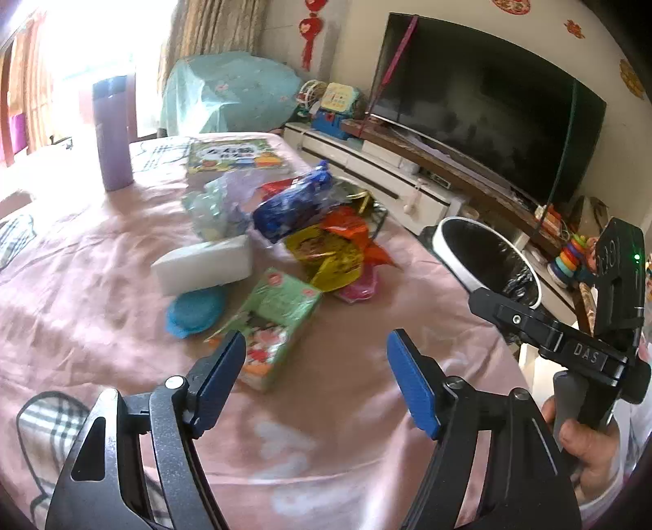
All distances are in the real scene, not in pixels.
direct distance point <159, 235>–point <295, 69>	195.5 cm.
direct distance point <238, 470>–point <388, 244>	28.8 cm.
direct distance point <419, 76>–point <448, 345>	138.2 cm.
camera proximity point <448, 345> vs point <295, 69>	Point <448, 345>.
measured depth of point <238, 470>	11.3 cm.
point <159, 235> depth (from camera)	25.1 cm.
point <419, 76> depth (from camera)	95.1 cm.
